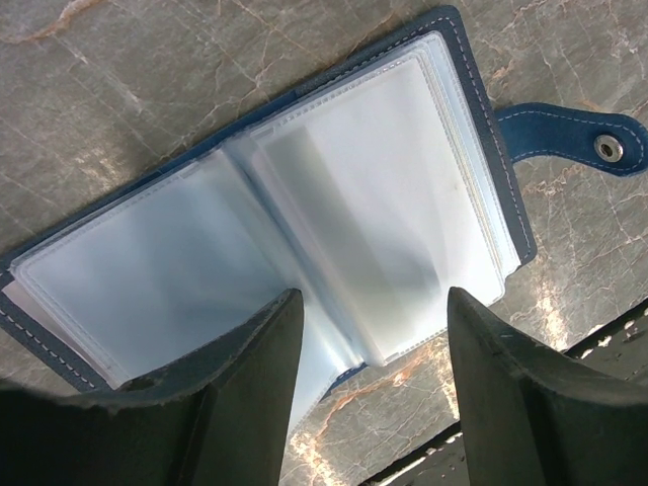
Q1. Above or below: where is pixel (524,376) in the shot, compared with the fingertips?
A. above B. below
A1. B

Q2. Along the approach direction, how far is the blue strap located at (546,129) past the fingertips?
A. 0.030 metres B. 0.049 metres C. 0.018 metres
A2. B

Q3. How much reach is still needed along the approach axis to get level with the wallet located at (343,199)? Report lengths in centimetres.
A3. 1.6 centimetres.

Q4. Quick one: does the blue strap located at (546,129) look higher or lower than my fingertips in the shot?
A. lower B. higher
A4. B

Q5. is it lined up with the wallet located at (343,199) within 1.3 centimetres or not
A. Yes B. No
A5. B

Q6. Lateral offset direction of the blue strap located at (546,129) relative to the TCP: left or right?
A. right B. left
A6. A

